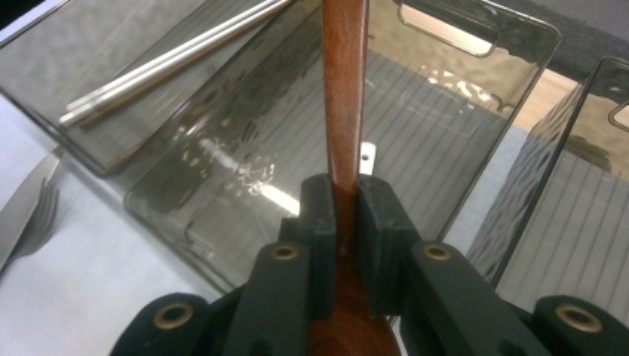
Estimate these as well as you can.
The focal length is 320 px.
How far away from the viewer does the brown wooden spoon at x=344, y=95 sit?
Maybe 0.084m.
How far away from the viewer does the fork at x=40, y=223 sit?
Maybe 0.250m.
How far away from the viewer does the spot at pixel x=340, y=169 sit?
Maybe 0.093m.
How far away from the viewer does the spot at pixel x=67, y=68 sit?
Maybe 0.273m.
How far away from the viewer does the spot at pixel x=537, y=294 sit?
Maybe 0.218m.
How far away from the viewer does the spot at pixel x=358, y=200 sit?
Maybe 0.094m.
